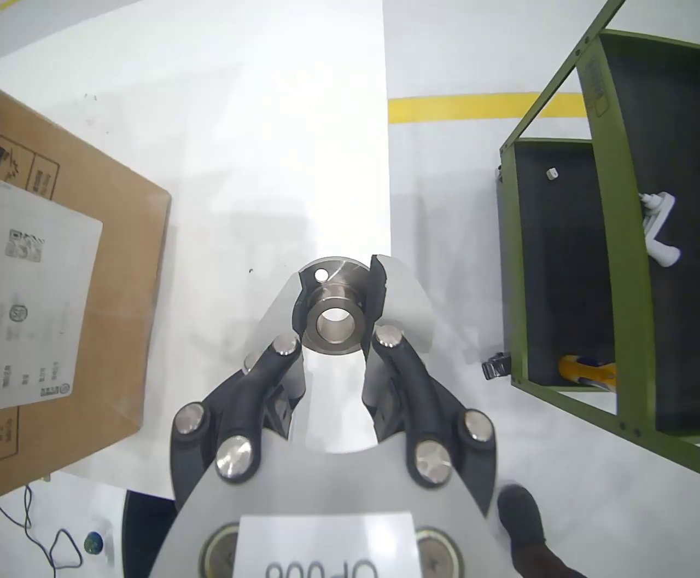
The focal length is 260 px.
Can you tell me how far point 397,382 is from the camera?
77mm

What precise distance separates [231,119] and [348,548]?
1.082ft

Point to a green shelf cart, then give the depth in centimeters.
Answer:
(553, 264), 66.4 centimeters

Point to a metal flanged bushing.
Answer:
(333, 322)

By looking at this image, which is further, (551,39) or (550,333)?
(551,39)

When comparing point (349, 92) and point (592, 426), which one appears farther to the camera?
point (592, 426)

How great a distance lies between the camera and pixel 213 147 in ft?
0.873

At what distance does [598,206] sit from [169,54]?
100.5 cm

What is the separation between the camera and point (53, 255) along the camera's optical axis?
16.5 centimetres

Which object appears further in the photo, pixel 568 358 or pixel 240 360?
pixel 568 358

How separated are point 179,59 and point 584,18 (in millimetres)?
1550

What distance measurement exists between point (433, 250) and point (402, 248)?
0.097 metres

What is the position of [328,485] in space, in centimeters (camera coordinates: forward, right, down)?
(5.3, -0.2, 4.4)

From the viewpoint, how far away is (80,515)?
503mm

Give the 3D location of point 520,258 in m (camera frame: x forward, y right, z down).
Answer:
(0.648, 0.465, -0.048)

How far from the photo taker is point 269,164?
25.5 cm

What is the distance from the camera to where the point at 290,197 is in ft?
0.811

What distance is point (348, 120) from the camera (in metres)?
0.250

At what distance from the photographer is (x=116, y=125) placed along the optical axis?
28.9cm
